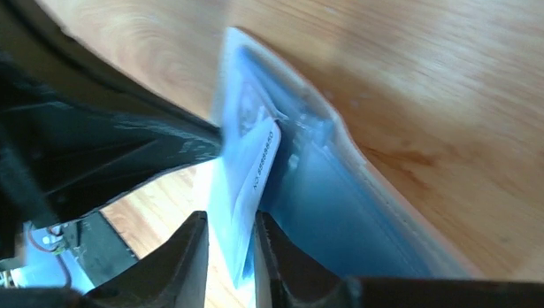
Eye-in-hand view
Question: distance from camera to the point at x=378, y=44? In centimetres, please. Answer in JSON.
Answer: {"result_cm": 13.0}

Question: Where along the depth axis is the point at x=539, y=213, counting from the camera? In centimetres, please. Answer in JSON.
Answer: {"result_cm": 11.3}

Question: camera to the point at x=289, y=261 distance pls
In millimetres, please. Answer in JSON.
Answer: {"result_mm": 91}

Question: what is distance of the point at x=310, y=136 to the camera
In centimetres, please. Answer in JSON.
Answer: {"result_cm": 14.9}

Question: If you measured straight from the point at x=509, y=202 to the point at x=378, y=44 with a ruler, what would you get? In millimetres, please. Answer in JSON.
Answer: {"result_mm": 62}

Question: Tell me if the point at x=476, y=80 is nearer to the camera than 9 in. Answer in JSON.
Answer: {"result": true}

